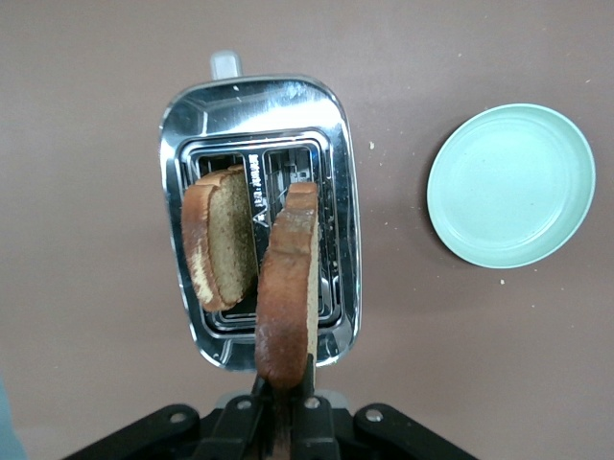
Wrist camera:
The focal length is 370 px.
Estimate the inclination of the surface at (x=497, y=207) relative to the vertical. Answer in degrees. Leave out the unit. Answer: 89
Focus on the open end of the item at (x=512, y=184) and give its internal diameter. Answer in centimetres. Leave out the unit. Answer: 18.9
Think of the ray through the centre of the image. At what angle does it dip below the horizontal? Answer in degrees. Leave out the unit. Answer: 77
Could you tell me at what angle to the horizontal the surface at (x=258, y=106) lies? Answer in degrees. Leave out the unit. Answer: 3
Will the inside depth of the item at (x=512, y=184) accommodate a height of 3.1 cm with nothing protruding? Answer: no
